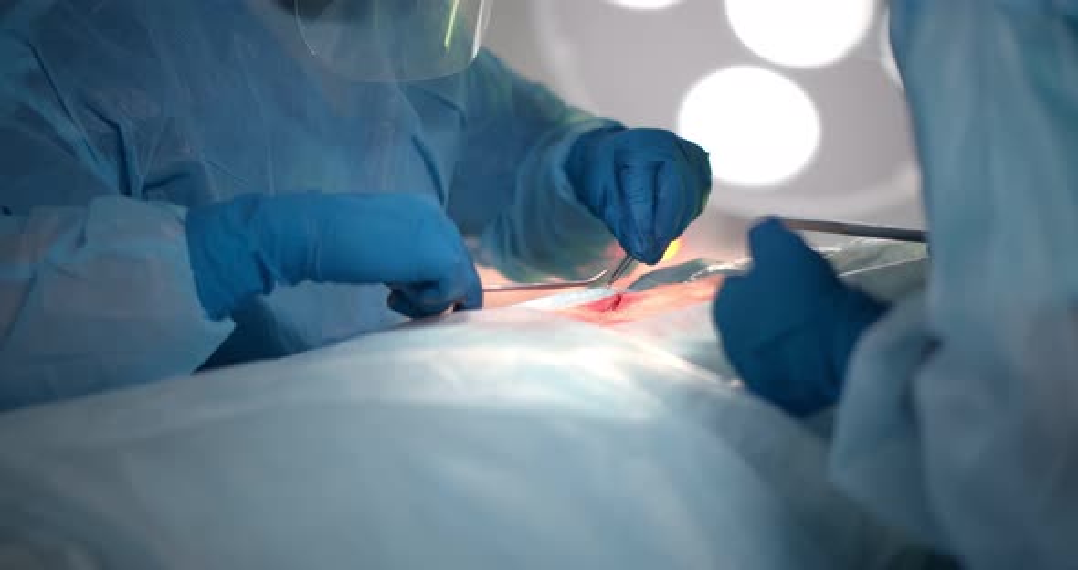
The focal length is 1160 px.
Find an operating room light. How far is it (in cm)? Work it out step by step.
Pixel: (751, 125)
Opposite edges: (684, 101), (815, 148)
Span in the image = sqrt((815 - 684)**2 + (148 - 101)**2) = 139 px
Actual span ~ 14.8 cm
Depth = focal length * actual span / span in the image = 1160 * 14.8 / 139 = 123.5 cm
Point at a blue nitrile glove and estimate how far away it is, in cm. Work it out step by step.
Pixel: (329, 247)
Opposite edges: (187, 240), (468, 258)
Span in the image = sqrt((468 - 187)**2 + (258 - 240)**2) = 282 px
Actual span ~ 20.4 cm
Depth = focal length * actual span / span in the image = 1160 * 20.4 / 282 = 83.9 cm
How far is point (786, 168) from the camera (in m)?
1.226
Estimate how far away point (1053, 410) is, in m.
0.552
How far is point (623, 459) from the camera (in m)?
0.634
